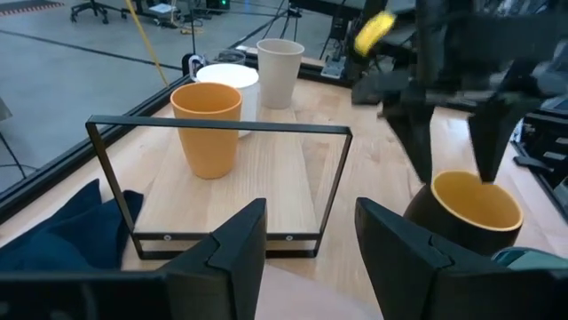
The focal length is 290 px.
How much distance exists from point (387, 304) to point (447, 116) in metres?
0.723

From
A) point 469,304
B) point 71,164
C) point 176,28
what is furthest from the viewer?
point 176,28

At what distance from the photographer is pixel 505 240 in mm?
274

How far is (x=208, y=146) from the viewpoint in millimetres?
328

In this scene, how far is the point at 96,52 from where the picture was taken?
10.416 ft

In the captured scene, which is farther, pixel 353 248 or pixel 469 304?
pixel 353 248

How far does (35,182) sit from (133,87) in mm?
2677

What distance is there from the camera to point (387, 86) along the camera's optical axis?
0.244 metres

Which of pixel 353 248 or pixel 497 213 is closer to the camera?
pixel 497 213

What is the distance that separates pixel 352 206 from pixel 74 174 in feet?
1.343

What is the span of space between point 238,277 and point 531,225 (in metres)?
0.528

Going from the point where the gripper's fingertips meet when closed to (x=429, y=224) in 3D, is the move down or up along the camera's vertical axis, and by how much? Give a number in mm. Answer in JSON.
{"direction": "down", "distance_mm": 46}

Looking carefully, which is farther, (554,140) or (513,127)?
(554,140)

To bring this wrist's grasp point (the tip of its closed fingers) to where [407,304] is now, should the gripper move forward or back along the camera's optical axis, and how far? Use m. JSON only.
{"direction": "back", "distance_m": 0.040}

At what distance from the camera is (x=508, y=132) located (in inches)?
10.52

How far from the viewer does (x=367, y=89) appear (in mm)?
247

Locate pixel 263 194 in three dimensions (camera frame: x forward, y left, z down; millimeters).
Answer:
(364, 29, 40)

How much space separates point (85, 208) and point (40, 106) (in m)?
2.638

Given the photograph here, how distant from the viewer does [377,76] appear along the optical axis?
0.249 metres

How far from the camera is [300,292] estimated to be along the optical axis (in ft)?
1.021

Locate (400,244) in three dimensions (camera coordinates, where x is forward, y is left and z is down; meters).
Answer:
(0.072, -0.029, 0.020)

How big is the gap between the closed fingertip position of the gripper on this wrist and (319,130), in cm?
12.8

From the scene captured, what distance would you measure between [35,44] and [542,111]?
4550mm

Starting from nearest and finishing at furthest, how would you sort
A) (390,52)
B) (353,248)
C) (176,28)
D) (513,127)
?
(513,127) < (353,248) < (390,52) < (176,28)

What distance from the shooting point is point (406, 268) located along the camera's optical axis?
0.070m

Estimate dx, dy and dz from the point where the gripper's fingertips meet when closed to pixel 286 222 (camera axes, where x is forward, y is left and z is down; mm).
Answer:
(223, 10, 50)

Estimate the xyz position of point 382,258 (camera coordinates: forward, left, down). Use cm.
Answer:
(8.2, -2.8, 2.7)
